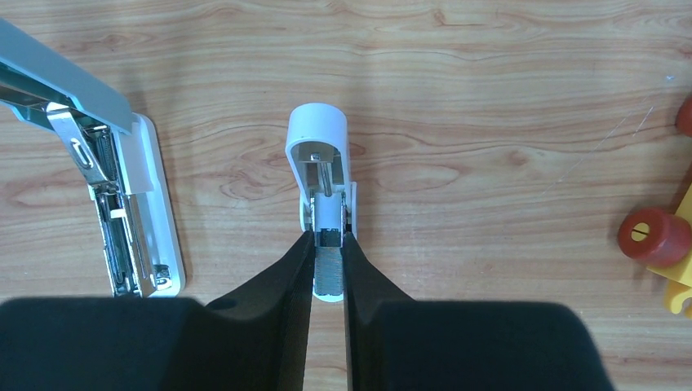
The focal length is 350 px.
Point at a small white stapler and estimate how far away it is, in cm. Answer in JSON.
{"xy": [59, 99], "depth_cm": 14.0}
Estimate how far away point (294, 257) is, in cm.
11.3
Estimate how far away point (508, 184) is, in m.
0.186
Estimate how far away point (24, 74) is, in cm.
12.5
